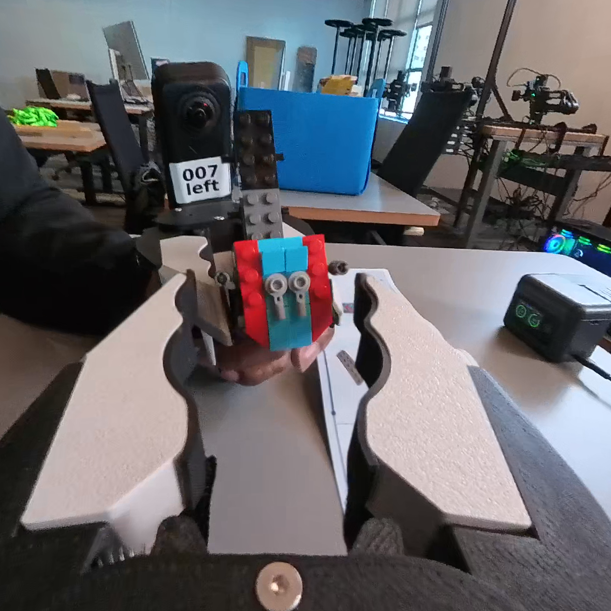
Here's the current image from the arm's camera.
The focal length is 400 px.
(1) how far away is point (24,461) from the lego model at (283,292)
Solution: roughly 8.7 cm
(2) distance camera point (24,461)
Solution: roughly 6.5 cm
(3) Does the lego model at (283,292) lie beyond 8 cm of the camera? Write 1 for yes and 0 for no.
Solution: 1
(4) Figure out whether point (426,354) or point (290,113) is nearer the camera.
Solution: point (426,354)
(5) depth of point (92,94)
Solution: roughly 125.2 cm
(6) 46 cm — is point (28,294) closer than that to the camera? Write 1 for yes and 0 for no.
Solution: 1
